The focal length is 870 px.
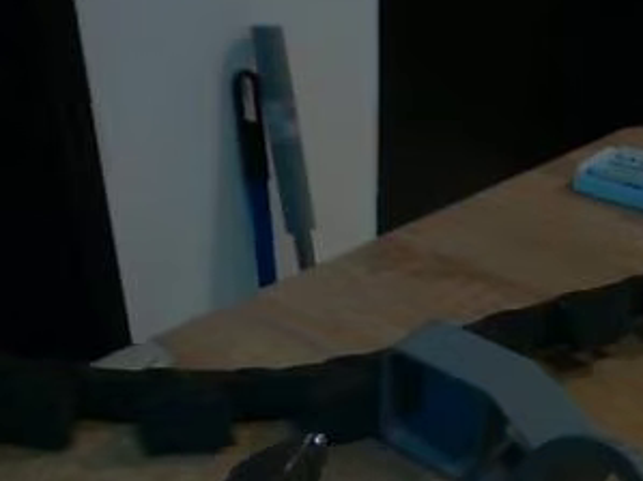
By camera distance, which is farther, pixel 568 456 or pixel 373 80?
pixel 373 80

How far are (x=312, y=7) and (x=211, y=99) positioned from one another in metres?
0.141

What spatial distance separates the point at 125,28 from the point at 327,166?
0.268 meters

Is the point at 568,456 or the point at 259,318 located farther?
the point at 259,318

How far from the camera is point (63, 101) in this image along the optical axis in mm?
721

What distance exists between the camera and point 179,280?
2.801 ft

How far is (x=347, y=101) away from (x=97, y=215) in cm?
30.1

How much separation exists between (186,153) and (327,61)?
0.183m

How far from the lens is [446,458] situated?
0.329 meters

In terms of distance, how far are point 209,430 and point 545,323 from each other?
0.501 feet

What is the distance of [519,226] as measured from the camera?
1.797 feet

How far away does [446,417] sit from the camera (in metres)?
0.327

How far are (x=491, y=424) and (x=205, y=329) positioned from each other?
16.5 centimetres

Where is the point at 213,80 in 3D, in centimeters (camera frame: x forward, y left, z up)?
(82.5, 9.1, 14.0)

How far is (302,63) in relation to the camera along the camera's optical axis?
2.908ft

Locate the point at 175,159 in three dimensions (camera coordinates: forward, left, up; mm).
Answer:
(816, 125, 69)

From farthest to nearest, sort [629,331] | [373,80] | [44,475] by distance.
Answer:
[373,80] → [629,331] → [44,475]

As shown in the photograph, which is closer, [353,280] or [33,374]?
[33,374]

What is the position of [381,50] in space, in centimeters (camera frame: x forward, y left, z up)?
(97.6, -6.8, 20.3)

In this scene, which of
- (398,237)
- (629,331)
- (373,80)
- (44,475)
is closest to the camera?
(44,475)

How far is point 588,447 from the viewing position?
0.243 m

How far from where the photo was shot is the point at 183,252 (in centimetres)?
85.0

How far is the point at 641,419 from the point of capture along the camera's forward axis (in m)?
0.352
